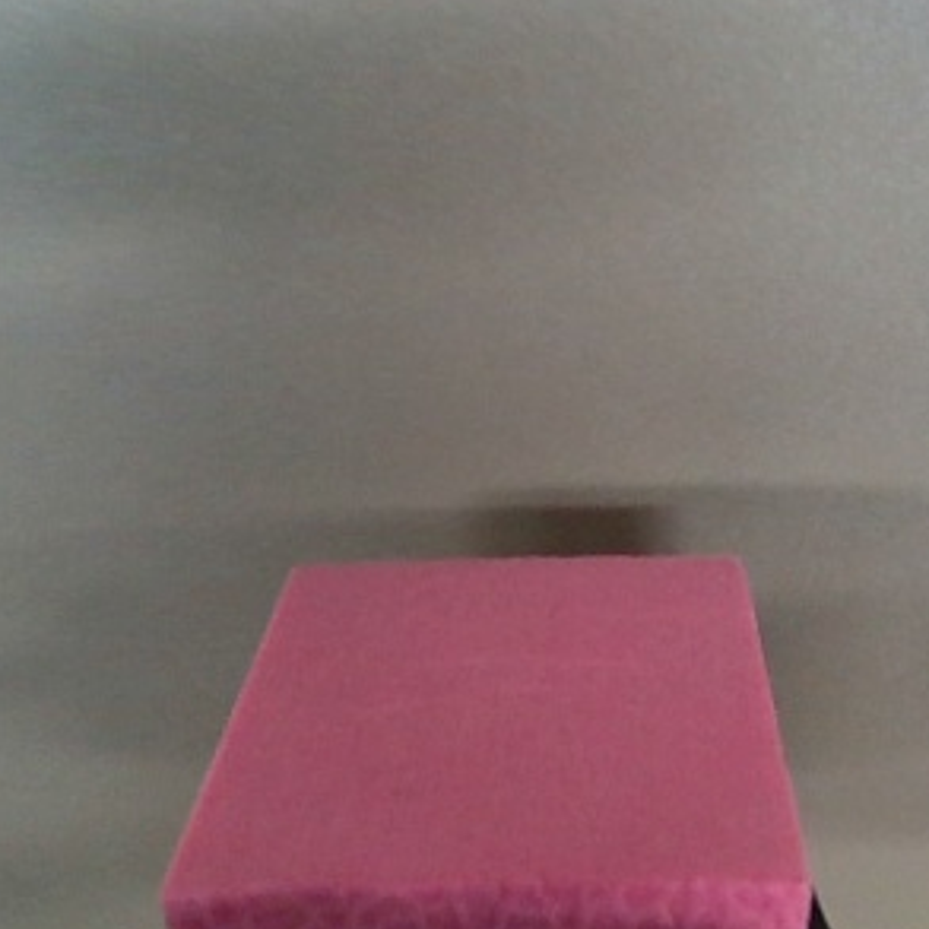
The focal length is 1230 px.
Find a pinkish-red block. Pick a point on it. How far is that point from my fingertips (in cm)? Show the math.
Where the fingertips would meet: pixel (523, 867), depth ≈ 16.4 cm
Pinkish-red block: pixel (486, 889), depth ≈ 10.7 cm
Ahead = object depth − fingertip depth = 10.7 − 16.4 = -5.7 cm
Right of the fingertips ≈ 0.1 cm
Down from the fingertips ≈ -1.9 cm
Distance = √(ahead² + right² + down²) = √((-5.7)² + 0.1² + (-1.9)²) = 6.0 cm
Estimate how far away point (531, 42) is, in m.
0.160
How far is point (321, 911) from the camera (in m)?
0.107
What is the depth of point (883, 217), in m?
0.166
